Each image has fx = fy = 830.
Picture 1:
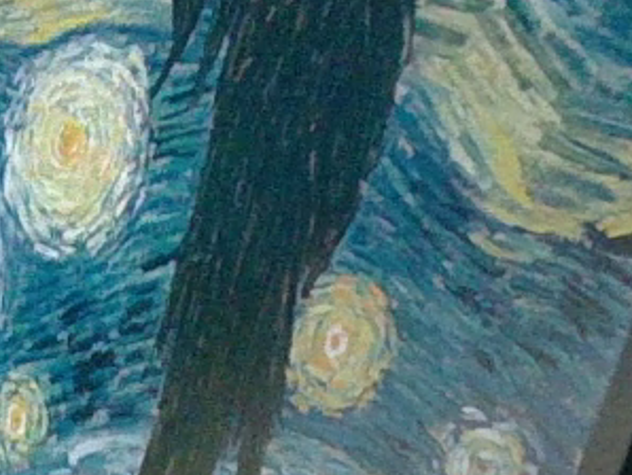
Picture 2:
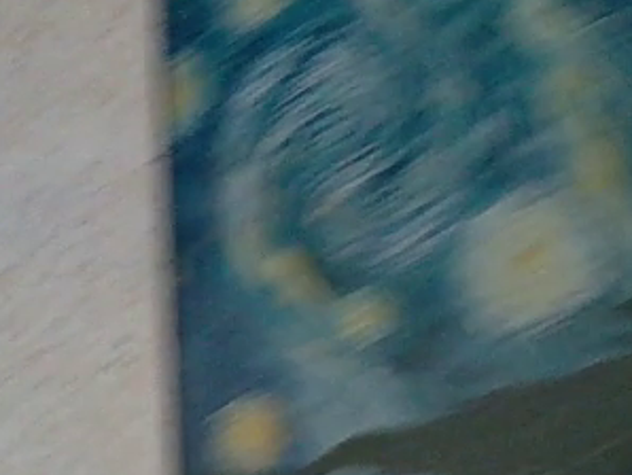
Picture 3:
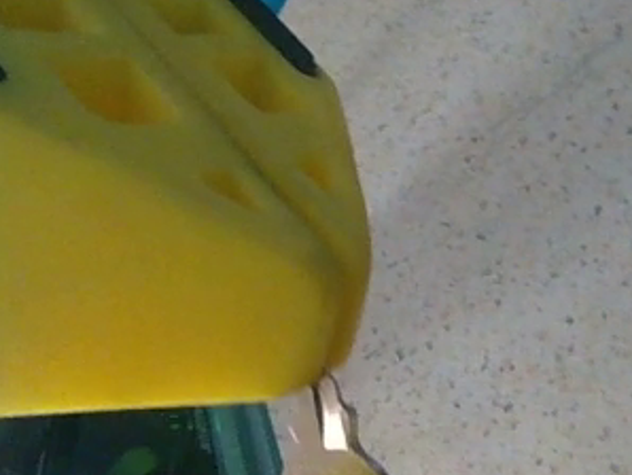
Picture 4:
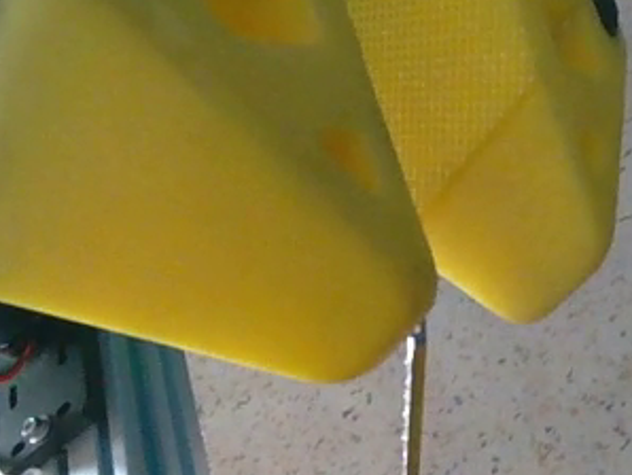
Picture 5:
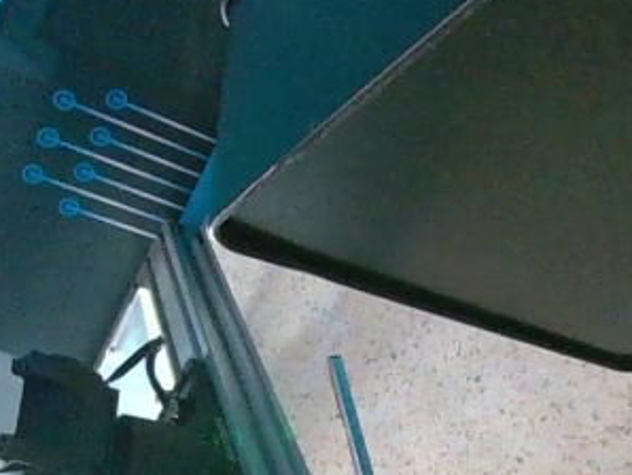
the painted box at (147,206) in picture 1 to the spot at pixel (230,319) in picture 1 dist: 20 mm
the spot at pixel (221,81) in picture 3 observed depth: 93 mm
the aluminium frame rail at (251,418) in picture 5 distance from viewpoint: 533 mm
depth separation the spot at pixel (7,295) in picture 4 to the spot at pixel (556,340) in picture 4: 193 mm
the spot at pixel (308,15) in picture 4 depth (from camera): 66 mm
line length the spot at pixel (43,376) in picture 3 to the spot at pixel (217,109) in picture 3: 32 mm
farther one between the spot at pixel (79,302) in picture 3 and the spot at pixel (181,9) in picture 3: the spot at pixel (181,9) in picture 3
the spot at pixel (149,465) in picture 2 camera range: 294 mm
